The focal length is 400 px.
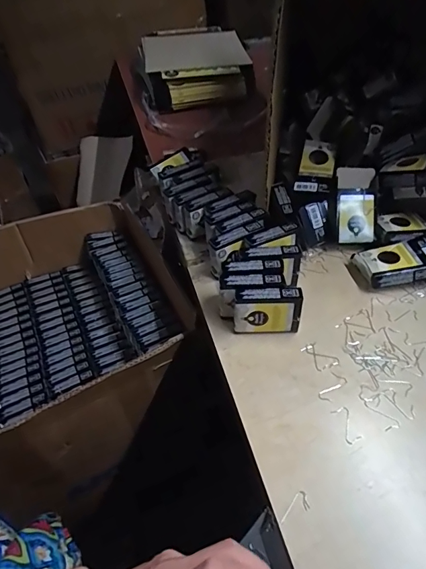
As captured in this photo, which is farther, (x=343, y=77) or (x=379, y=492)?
(x=343, y=77)

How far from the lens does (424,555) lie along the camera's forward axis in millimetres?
306

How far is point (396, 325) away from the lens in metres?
0.463

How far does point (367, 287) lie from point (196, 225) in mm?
241

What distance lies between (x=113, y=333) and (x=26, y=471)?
0.240m

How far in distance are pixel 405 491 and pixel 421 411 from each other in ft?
0.272

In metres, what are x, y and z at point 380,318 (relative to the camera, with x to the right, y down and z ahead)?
(0.196, 0.040, 0.471)

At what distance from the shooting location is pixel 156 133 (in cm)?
86.6

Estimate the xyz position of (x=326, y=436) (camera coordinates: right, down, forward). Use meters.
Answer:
(0.106, 0.143, 0.379)

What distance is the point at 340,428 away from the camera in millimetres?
383

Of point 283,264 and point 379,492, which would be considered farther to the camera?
point 283,264

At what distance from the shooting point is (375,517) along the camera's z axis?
326 mm

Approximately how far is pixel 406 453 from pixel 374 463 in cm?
3.2

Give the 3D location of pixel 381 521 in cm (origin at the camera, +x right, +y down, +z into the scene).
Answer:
(13.5, 19.0, 32.3)

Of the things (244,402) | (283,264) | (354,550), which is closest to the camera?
(354,550)

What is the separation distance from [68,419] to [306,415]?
0.298 m

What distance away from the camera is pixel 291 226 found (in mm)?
506

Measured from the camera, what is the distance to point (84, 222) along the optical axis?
0.765 meters

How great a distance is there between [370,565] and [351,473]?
0.067m

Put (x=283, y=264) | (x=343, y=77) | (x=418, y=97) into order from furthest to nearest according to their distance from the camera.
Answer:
(x=343, y=77) → (x=418, y=97) → (x=283, y=264)

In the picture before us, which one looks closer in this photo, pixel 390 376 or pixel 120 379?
pixel 390 376

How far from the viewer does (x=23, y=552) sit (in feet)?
0.965

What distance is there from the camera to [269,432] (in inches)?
15.12
